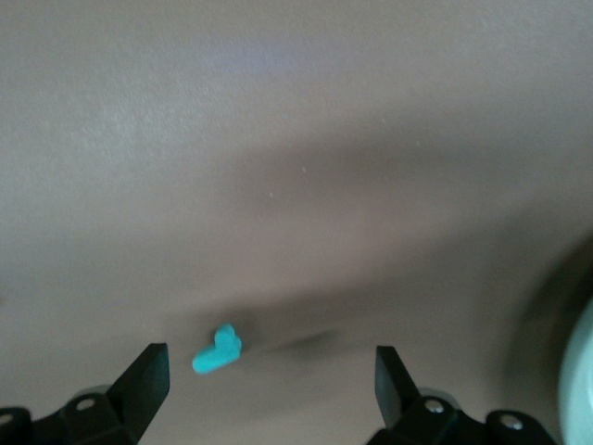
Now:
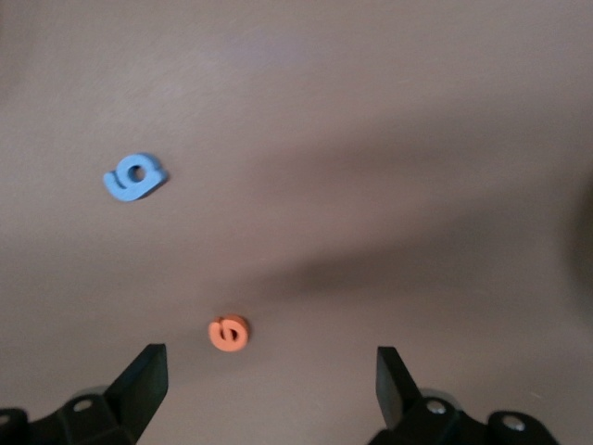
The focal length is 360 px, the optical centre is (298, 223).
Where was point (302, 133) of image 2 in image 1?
[150, 254]
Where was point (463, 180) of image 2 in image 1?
[360, 311]
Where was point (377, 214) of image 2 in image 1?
[254, 350]
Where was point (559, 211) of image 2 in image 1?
[485, 348]
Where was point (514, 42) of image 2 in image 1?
[411, 147]
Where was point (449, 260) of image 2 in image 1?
[350, 405]
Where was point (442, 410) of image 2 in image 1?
on the gripper
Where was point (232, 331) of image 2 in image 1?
out of view
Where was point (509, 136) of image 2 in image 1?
[414, 260]
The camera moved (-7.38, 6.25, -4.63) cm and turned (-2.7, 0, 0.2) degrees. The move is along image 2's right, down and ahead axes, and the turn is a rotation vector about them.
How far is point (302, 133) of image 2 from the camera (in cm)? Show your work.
In image 1: (150, 254)
Lens distortion: small
With the camera's turn undone = (150, 254) rotated by (2.7, 0, -0.2) degrees = (151, 237)
Disparity in x = 151 - 302 = -151 px
Pixels from centre = 151 - 298 = -147 px
Depth = (focal length * move right - pixels from centre * move ahead) / disparity = (360 * (-7.38) - (-147) * (-4.63)) / (-151) = (-2656.8 - 680.61) / (-151) = -3337.41 / (-151) = 22.1 cm
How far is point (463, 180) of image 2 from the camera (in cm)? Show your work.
In image 1: (360, 311)
Lens distortion: small
With the camera's turn undone = (360, 311) rotated by (2.7, 0, -0.2) degrees = (360, 293)
Disparity in y = 293 - 180 = 113 px
Pixels from centre = 293 - 223 = 70 px
Depth = (focal length * move down - pixels from centre * move ahead) / disparity = (360 * 6.25 - 70 * (-4.63)) / 113 = (2250 - (-324.1)) / 113 = 2574.1 / 113 = 22.8 cm
